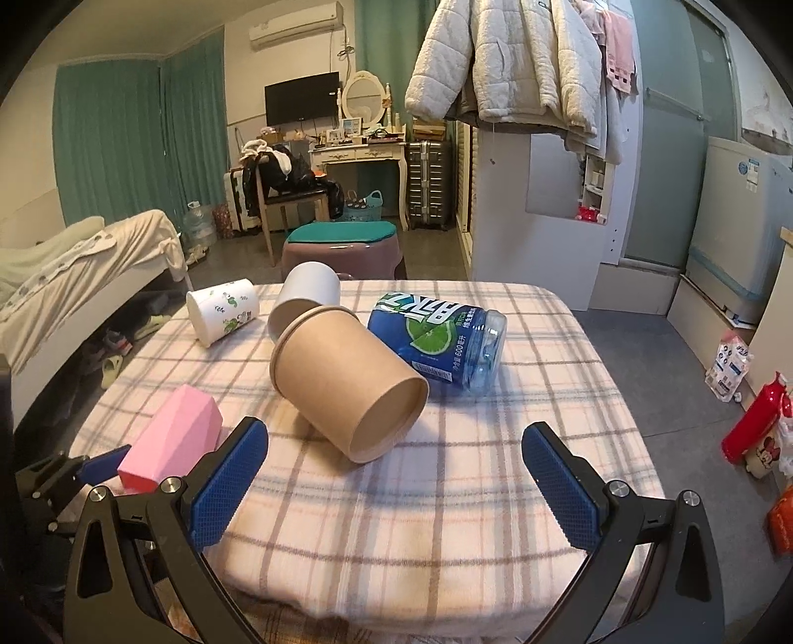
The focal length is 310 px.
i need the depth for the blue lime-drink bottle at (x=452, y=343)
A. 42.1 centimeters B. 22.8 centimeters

B

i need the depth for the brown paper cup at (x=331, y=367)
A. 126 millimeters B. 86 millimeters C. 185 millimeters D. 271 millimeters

C

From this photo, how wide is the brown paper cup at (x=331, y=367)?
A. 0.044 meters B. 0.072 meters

B

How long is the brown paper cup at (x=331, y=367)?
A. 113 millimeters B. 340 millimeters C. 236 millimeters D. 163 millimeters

A

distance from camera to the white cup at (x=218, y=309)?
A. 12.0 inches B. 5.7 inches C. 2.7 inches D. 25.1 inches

A

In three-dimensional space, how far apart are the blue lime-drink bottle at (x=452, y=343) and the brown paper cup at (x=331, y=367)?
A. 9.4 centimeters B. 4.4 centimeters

A

